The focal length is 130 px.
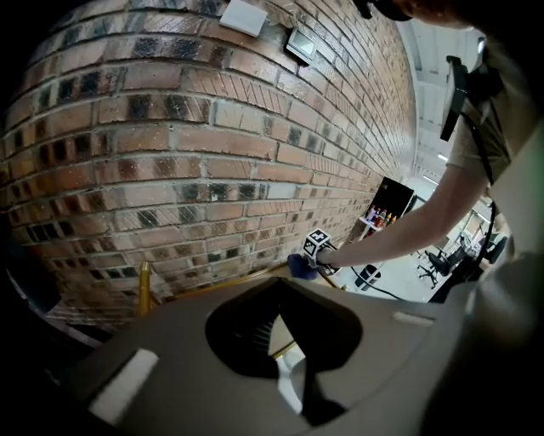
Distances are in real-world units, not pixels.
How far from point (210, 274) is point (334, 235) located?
3.091 feet

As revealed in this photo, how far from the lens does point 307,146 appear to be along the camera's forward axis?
377 mm

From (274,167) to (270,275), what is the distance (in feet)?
1.380

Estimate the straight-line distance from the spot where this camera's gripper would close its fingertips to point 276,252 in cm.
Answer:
53.6

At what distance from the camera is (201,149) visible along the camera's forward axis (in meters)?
0.232

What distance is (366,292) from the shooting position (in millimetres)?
1262

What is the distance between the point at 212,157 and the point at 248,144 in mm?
92

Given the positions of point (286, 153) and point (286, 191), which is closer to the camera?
point (286, 153)

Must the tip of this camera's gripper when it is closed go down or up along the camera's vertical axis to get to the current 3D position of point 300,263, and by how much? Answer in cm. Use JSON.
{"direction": "down", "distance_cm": 15.2}

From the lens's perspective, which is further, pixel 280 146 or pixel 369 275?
pixel 369 275

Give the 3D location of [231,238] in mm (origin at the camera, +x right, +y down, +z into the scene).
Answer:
(-146, 75, 418)

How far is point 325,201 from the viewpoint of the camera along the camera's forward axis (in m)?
0.625

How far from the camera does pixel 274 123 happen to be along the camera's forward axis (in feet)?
0.932

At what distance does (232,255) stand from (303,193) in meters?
0.360

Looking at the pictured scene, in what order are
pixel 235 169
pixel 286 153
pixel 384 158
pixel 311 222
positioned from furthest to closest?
pixel 384 158 → pixel 311 222 → pixel 286 153 → pixel 235 169

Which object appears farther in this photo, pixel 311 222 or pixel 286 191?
pixel 311 222

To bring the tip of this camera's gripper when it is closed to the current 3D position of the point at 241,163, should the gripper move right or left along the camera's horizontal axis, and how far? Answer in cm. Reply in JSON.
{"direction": "left", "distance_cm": 9.0}

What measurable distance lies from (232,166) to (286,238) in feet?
1.374

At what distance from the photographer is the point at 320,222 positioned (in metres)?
0.723

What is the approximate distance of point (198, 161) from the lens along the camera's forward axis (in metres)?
0.243

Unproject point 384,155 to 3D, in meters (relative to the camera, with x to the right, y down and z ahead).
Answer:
(0.910, -0.508, 0.816)

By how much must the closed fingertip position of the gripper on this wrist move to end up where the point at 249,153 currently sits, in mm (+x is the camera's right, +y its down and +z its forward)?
(-71, -209, 187)

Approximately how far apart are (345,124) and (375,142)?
420mm

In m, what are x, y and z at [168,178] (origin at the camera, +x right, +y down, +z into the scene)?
(-0.227, -0.082, 0.224)

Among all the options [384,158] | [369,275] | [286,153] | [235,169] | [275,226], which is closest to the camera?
[235,169]

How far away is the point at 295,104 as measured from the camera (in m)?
0.277

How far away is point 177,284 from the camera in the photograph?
1.248ft
